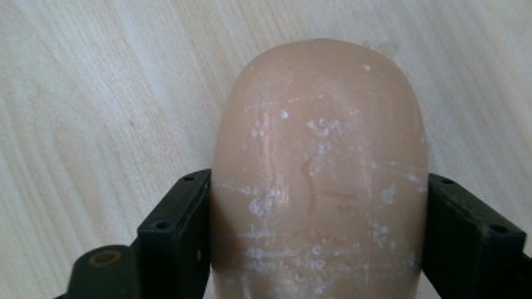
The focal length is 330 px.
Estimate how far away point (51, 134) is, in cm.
11.9
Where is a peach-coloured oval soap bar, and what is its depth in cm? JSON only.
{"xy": [319, 186], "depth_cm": 7.1}
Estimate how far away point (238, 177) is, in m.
0.076
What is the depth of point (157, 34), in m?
0.118
